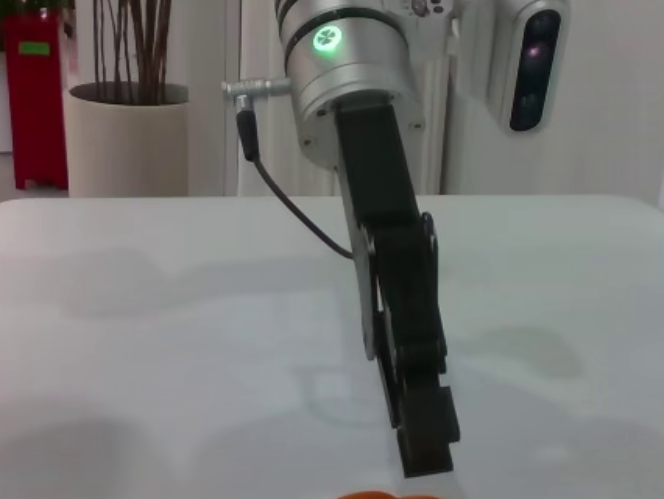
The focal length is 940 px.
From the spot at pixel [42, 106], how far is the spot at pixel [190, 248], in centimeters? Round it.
258
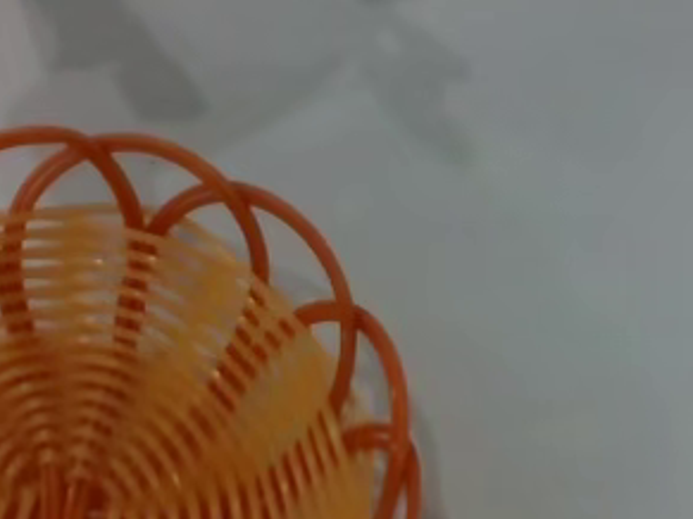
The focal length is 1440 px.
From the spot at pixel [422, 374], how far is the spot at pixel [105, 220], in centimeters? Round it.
7
